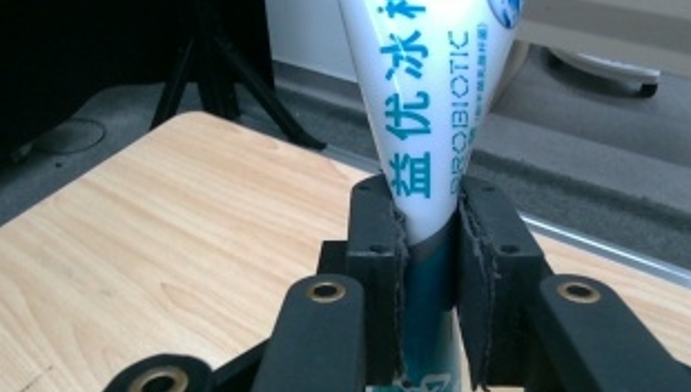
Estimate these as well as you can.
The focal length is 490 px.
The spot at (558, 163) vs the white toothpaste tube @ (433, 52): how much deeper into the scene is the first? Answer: 1.29 metres
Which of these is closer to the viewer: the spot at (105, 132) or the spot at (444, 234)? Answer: the spot at (444, 234)
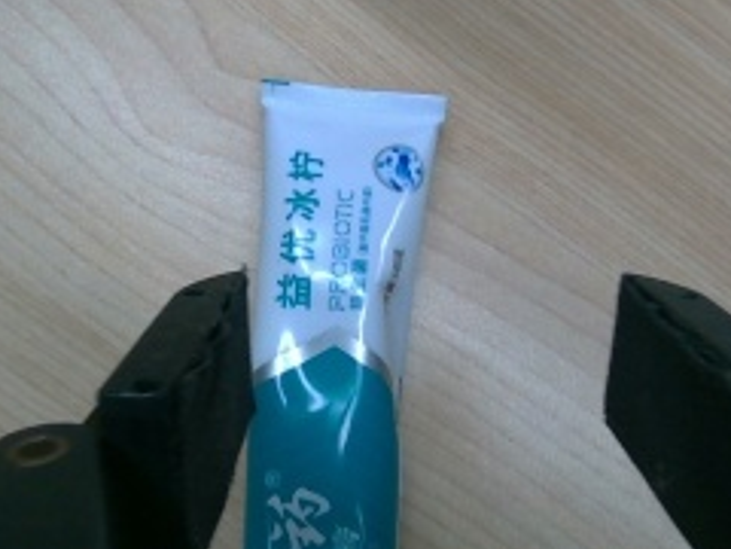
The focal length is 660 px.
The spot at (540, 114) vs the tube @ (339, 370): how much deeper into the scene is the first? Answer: 0.03 metres
